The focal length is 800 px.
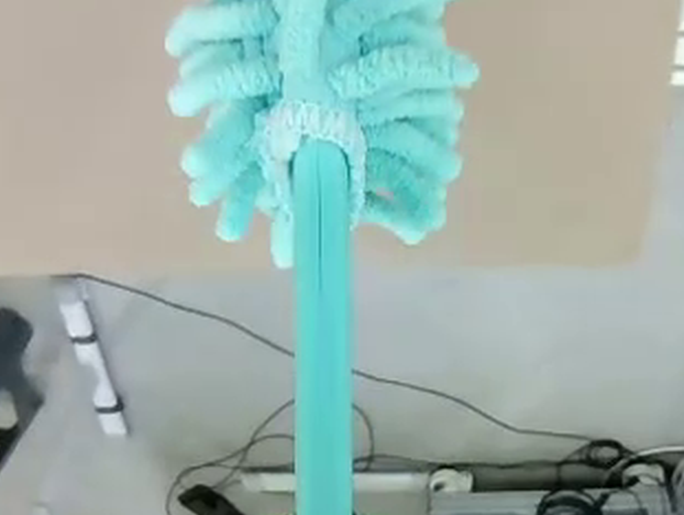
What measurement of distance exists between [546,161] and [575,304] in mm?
1192

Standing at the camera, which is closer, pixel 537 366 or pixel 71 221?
pixel 71 221

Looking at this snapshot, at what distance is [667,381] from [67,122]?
1.60 m

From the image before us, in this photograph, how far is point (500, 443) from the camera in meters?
1.88

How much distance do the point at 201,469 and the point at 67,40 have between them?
1.71m

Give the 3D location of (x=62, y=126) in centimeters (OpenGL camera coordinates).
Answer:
(-18.1, 8.8, -49.7)

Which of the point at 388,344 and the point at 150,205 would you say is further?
the point at 388,344

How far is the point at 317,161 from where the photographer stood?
0.13 m

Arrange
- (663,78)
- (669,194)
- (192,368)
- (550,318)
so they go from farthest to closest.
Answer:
(192,368) > (550,318) > (669,194) > (663,78)

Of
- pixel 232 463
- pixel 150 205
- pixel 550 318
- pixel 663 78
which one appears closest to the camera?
pixel 663 78

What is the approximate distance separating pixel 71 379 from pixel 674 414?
146.4 cm

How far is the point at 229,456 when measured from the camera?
77.99 inches

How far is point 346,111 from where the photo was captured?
13.6 centimetres

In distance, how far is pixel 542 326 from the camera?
1.67 metres

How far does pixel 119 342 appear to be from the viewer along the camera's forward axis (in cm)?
177.9

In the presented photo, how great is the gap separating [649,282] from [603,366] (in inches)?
9.53

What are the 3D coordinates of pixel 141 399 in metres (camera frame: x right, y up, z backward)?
(-0.488, -0.341, -1.881)

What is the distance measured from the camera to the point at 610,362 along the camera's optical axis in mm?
1718

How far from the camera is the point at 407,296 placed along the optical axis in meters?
1.64

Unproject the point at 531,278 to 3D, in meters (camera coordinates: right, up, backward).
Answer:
(0.385, -0.038, -1.597)

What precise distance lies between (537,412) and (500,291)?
37.7cm

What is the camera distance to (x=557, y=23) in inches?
17.69

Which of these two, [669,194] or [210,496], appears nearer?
[669,194]
